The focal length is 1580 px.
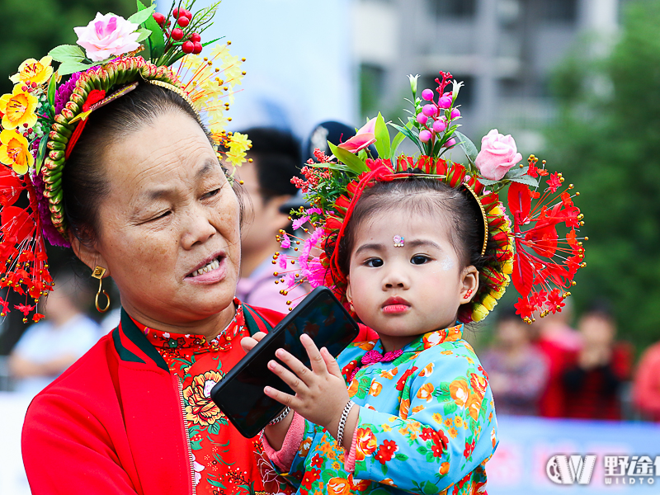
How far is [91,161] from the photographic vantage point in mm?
4139

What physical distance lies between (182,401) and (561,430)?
868 cm

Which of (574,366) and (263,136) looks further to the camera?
(574,366)

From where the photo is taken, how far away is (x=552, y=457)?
1096cm

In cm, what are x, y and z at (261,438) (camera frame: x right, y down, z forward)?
(-19, 53, 435)

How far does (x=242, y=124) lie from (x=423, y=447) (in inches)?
172

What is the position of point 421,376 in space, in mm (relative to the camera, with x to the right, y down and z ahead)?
(234, 332, 4053)

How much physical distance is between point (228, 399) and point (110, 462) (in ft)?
1.07

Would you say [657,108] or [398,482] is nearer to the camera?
[398,482]

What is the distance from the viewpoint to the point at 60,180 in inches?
167

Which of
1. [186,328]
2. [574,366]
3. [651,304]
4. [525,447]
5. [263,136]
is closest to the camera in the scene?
[186,328]

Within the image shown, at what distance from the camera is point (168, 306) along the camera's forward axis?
421cm

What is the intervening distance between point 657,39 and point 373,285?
24.5 m

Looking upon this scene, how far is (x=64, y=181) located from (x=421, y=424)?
3.97 feet

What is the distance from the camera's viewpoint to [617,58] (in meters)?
28.4

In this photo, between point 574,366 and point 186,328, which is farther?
point 574,366

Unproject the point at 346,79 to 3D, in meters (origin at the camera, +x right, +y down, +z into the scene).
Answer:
(0.09, -0.94, 8.85)

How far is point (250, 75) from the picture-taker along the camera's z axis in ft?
26.8

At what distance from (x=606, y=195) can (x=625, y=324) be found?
91.1 inches

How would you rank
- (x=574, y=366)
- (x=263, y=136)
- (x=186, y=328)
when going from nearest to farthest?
(x=186, y=328), (x=263, y=136), (x=574, y=366)

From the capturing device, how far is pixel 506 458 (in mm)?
12270

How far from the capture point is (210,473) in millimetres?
4050

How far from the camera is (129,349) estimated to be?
4247mm
